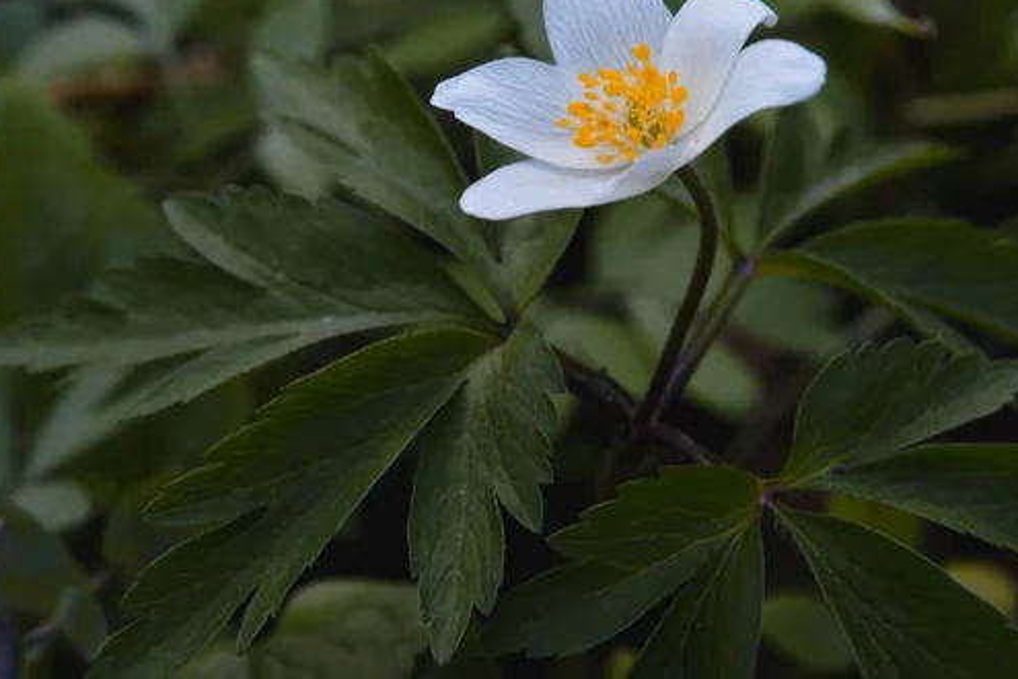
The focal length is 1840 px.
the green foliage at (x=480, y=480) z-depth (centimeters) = 14
